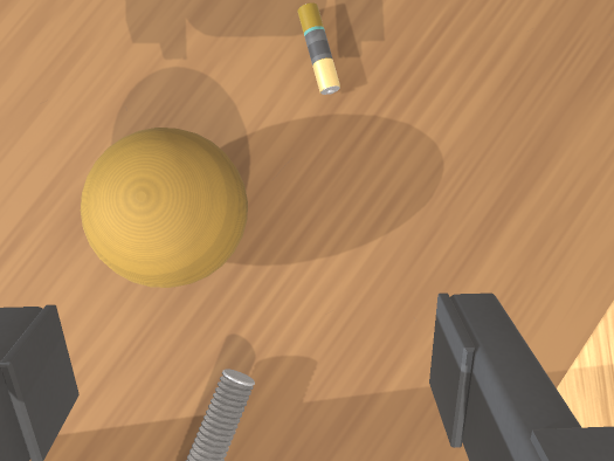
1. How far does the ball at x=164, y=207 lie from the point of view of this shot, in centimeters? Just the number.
18.0
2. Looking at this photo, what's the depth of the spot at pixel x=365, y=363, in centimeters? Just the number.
24.0
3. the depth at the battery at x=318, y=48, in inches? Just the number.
9.5
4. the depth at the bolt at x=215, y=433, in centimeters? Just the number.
21.9
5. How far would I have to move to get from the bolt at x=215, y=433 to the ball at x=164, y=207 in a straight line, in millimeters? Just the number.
103
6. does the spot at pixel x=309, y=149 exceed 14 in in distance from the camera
Nope.
